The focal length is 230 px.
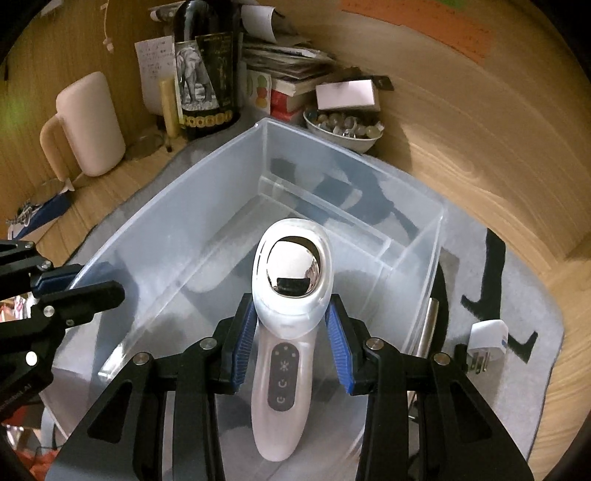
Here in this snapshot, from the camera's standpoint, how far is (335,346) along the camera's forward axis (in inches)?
3.60

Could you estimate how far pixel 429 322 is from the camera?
151mm

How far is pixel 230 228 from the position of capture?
0.651 feet

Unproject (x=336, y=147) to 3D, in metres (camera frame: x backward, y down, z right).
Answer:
(-0.157, -0.073, 0.035)

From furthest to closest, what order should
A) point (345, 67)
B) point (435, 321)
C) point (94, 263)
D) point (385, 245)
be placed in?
1. point (345, 67)
2. point (385, 245)
3. point (435, 321)
4. point (94, 263)

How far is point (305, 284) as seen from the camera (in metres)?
0.105

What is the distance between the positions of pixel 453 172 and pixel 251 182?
29.3 centimetres

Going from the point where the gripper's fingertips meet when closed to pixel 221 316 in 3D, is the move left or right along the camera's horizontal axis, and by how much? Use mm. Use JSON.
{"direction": "left", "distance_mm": 51}

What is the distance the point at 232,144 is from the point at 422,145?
0.906 feet

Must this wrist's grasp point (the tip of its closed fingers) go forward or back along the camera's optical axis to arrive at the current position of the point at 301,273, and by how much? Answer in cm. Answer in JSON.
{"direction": "back", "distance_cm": 2.3}

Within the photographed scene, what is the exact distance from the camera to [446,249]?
0.211 m

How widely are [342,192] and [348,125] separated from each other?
0.118m

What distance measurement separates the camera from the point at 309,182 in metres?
0.195

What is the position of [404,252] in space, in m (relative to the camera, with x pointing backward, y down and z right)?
(-0.181, 0.006, 0.100)

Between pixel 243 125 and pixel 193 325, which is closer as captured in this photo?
pixel 193 325

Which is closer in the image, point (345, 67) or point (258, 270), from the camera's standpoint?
point (258, 270)

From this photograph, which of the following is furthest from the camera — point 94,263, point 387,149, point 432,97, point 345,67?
point 387,149

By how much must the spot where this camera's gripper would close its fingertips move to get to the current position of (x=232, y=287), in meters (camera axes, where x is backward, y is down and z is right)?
(-0.041, -0.004, -0.045)

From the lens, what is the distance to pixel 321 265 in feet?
0.354

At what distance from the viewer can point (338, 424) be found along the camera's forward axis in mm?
119

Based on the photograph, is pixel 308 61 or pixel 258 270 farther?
pixel 308 61

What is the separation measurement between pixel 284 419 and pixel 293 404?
1.2 cm

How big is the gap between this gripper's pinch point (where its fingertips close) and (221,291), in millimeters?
65

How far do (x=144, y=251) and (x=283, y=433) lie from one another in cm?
14.0

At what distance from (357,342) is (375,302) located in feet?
0.347

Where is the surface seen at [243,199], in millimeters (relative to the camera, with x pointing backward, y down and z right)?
(-205, -42, -43)

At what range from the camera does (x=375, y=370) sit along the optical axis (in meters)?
0.066
